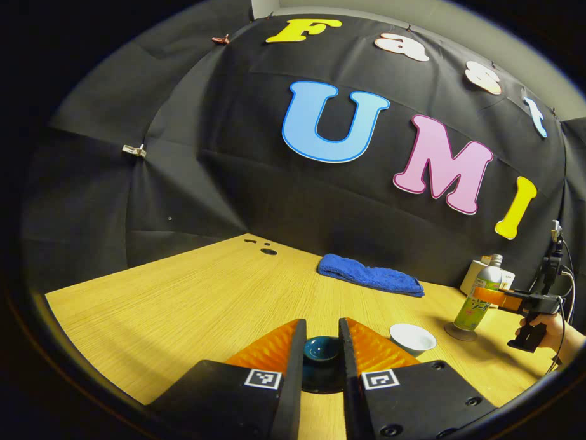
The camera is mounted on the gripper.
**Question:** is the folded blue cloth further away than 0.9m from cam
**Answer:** No

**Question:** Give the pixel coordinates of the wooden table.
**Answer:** 184,299

